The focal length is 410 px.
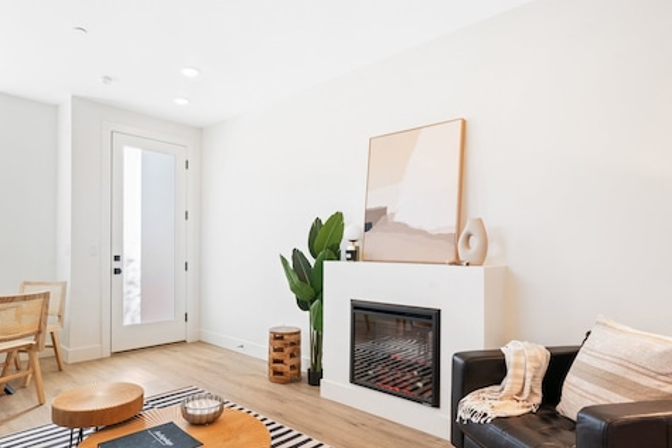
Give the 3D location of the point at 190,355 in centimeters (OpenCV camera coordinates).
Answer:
(-160, 144, 426)

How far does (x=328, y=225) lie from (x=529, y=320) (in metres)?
1.62

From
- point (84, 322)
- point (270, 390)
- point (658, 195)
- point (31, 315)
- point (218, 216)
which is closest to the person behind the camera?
point (658, 195)

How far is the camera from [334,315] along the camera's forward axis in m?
3.24

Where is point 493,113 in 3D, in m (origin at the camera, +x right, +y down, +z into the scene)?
(1.01, -0.71, 2.88)

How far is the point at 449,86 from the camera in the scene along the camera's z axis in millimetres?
3087

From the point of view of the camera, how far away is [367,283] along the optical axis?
3.06m

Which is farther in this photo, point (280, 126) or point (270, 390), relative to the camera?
point (280, 126)

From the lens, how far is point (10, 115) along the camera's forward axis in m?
3.95

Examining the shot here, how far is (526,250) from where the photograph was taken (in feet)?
8.80

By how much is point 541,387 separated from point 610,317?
64cm

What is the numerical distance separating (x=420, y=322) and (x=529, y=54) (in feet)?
5.97

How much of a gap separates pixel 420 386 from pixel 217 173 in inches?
135

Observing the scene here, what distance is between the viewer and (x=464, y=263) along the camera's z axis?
2.71 meters

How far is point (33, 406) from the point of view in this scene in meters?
2.76

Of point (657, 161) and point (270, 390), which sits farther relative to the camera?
point (270, 390)

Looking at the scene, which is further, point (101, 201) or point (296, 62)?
point (101, 201)

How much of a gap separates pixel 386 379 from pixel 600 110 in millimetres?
2090

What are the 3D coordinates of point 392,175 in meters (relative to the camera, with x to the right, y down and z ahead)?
(0.42, -0.36, 3.26)

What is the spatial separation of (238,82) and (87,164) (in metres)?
1.85

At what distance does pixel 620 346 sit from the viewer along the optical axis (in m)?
1.85

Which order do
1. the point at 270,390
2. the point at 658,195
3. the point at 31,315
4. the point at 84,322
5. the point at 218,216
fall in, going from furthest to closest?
the point at 218,216
the point at 84,322
the point at 270,390
the point at 31,315
the point at 658,195

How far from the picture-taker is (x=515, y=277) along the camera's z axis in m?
2.71
